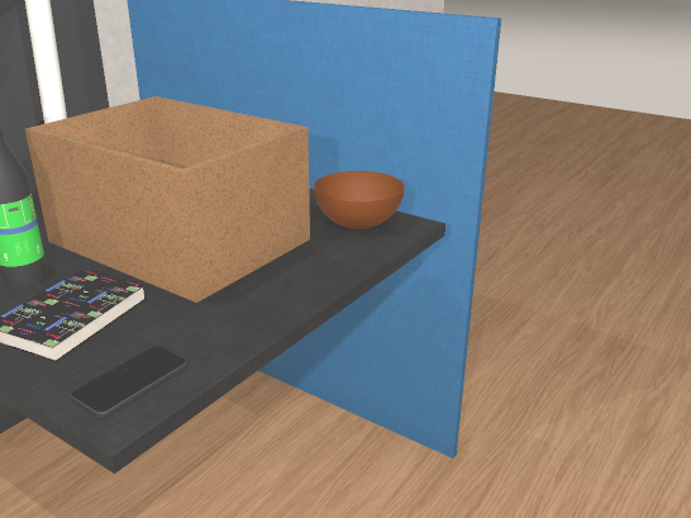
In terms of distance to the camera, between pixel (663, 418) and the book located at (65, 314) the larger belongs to pixel (663, 418).
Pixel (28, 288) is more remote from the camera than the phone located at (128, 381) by 24 cm.
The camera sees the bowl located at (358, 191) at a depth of 147 cm.
